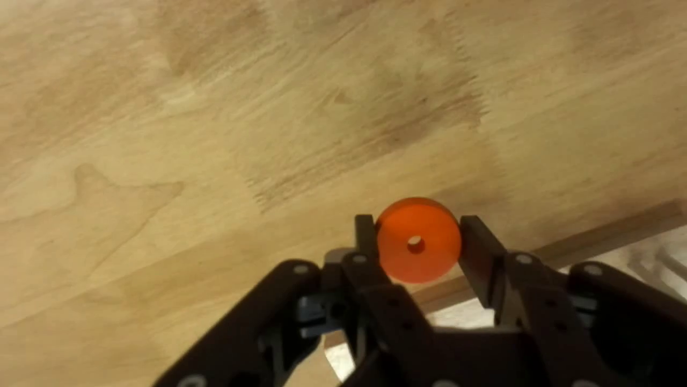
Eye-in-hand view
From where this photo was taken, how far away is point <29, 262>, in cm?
Somewhere near 25.3 centimetres.
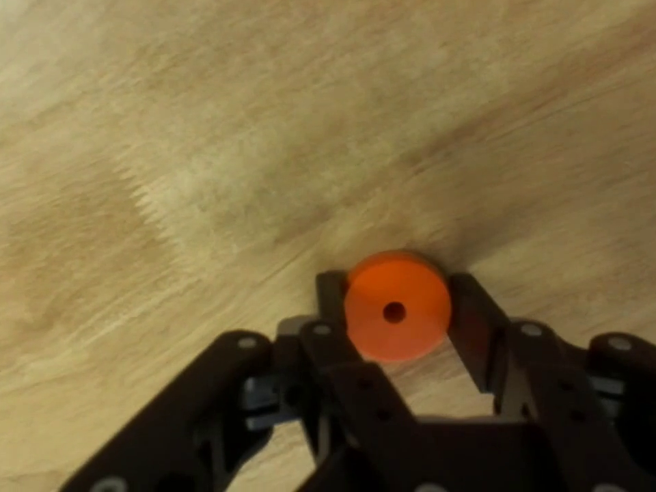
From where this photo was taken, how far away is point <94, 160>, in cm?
Somewhere near 16.0 centimetres.
